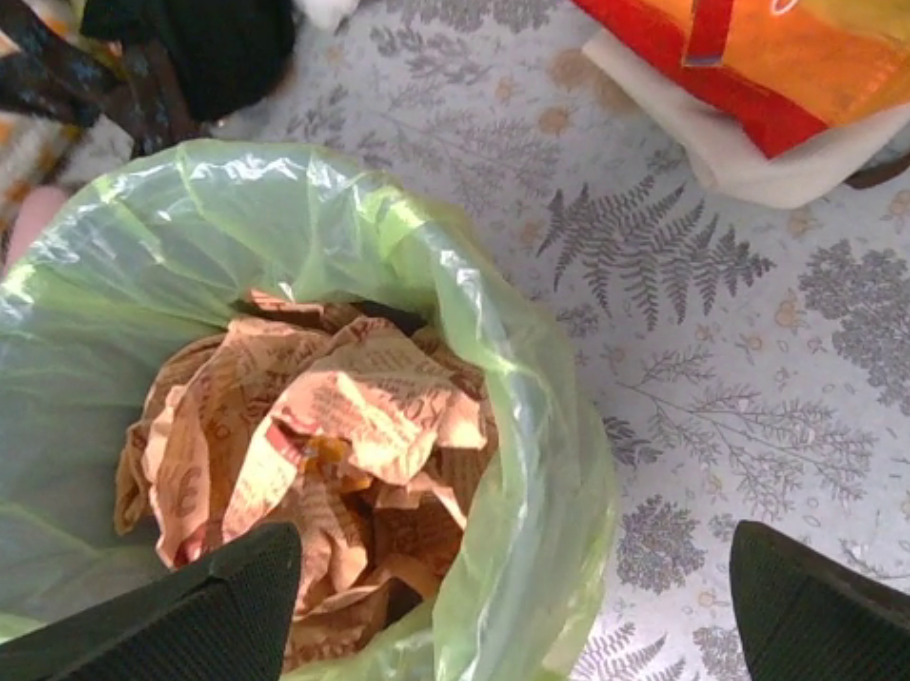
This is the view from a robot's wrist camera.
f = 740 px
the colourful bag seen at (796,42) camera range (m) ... 0.426
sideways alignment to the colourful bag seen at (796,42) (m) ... right by 0.165
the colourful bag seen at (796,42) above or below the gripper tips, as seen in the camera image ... above
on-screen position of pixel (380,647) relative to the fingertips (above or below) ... below
